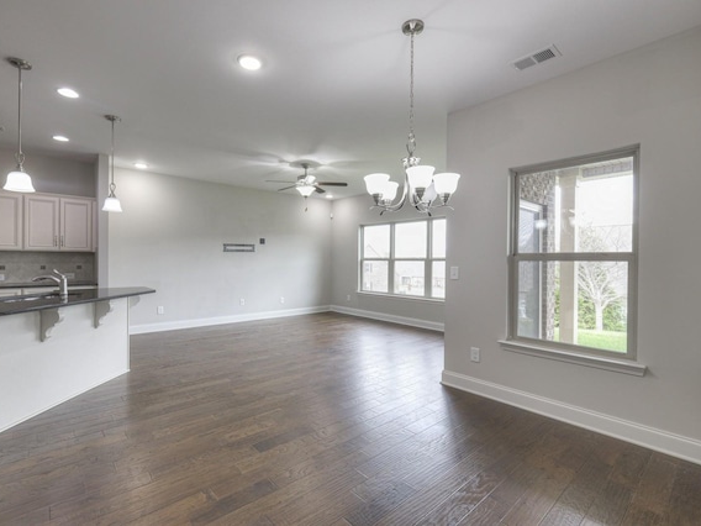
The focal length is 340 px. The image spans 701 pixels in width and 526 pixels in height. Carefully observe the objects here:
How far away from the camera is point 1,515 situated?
1.68 metres

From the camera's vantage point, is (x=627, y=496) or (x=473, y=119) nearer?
(x=627, y=496)

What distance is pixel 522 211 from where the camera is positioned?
3311mm

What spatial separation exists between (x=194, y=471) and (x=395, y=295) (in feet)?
18.7

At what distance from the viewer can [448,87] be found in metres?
3.12

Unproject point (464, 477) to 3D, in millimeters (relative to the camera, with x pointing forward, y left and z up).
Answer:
(2141, -695, -1316)

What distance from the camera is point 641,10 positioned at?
7.25ft

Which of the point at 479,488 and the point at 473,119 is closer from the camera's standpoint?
the point at 479,488

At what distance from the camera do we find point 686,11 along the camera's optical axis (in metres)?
2.24

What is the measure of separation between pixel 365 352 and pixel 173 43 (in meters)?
4.14

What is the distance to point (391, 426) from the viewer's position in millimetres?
2763

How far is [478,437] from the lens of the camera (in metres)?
2.63

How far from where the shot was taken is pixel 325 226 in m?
8.80

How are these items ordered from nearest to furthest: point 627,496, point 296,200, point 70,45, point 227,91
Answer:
point 627,496
point 70,45
point 227,91
point 296,200

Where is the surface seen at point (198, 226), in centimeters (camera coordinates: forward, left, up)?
(659, 299, 71)

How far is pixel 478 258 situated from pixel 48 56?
159 inches

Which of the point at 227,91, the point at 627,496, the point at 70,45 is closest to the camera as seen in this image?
the point at 627,496

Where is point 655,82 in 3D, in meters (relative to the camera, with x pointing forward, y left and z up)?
(2.55, -2.18, 1.29)

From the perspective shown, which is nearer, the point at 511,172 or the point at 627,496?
the point at 627,496

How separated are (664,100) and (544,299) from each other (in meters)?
1.69

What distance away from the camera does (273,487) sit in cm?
199

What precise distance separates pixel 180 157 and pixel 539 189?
4.81 meters

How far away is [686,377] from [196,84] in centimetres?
441
